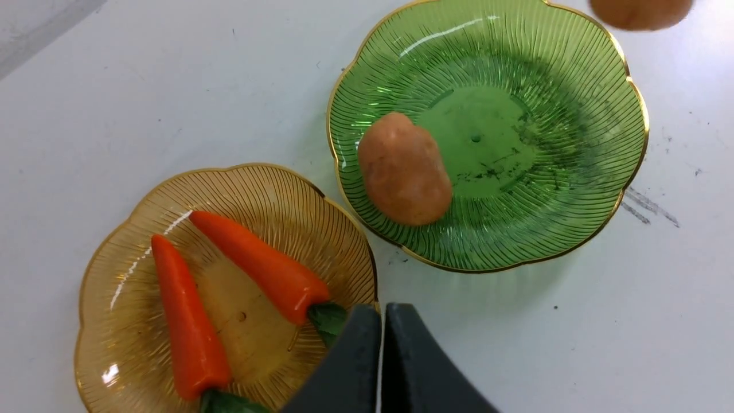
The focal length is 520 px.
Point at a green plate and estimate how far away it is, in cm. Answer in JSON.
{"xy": [503, 70], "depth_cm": 46.8}
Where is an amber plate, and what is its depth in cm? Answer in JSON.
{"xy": [261, 194], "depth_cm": 44.2}
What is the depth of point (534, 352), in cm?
40.1
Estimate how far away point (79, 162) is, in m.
0.510
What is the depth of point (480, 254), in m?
0.404
